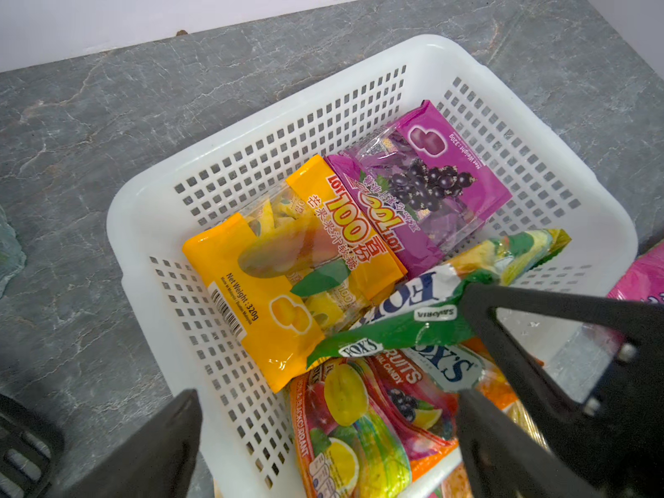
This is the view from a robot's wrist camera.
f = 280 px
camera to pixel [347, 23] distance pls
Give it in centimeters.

43.1 cm

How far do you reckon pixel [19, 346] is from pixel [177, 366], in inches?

8.3 in

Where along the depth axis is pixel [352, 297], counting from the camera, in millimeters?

235 mm

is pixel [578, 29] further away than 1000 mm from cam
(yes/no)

No

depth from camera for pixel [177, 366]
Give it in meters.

0.166 m

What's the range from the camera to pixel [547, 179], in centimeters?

26.7 cm

